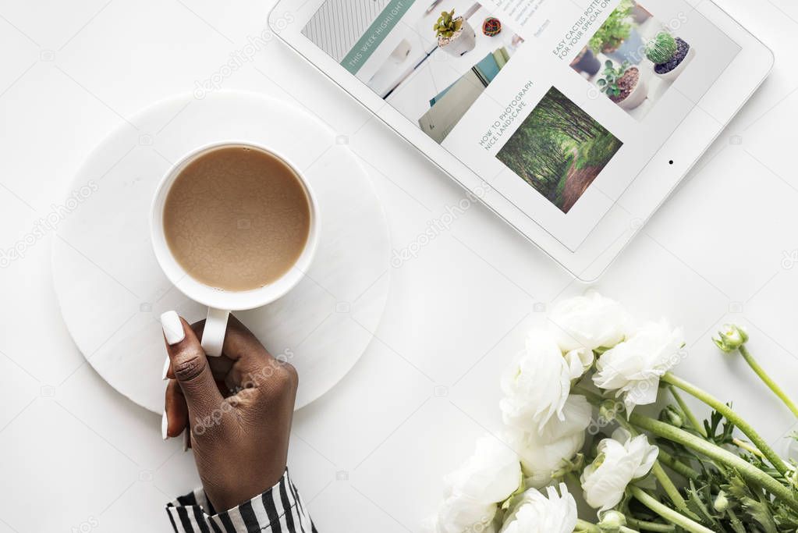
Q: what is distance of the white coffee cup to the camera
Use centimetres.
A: around 51.2 centimetres
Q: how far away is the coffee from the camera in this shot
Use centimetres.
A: around 52.0 centimetres
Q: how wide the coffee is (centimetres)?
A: around 8.4 centimetres
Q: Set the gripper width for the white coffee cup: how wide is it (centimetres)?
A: around 8.9 centimetres
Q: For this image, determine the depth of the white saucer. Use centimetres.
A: around 53.6 centimetres
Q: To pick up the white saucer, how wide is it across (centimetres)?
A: around 19.7 centimetres
